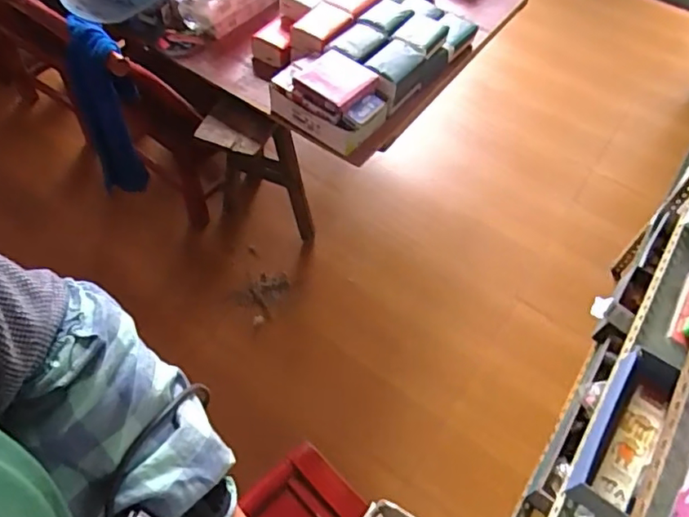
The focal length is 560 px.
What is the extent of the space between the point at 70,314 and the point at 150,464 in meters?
0.115

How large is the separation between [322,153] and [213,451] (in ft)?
4.347

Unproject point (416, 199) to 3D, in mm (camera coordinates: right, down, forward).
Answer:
(221, -183, 1736)

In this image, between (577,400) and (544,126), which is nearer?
(577,400)

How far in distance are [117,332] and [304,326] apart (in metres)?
1.130

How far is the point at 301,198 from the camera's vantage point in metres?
1.449

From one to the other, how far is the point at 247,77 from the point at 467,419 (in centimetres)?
93.3

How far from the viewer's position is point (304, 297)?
60.82 inches

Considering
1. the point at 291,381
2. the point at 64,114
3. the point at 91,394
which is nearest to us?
the point at 91,394

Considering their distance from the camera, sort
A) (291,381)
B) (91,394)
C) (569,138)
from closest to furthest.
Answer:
(91,394), (291,381), (569,138)

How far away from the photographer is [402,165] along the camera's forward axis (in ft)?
5.854

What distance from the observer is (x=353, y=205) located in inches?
66.67

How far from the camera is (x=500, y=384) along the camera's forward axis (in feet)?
4.653

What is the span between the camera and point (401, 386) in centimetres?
143.1

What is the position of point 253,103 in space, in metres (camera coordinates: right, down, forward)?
(-0.194, -0.331, 1.163)

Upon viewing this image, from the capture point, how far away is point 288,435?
1277mm

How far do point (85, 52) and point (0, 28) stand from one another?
75.9 cm

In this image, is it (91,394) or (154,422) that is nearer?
(91,394)

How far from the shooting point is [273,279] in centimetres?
151.6

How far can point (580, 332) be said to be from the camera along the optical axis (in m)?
1.468

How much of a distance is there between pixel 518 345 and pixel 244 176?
83.9 centimetres

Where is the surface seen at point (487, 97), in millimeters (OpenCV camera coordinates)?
(487, -551, 1915)

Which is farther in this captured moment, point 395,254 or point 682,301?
point 395,254
